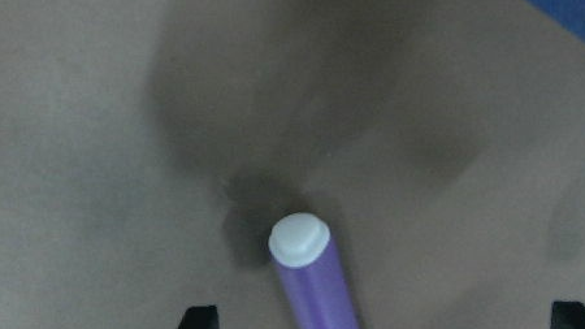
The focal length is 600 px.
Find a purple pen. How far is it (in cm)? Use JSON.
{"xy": [303, 250], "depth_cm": 14.6}
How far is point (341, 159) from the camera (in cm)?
14.6
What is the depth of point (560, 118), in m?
0.144
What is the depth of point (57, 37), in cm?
12.4
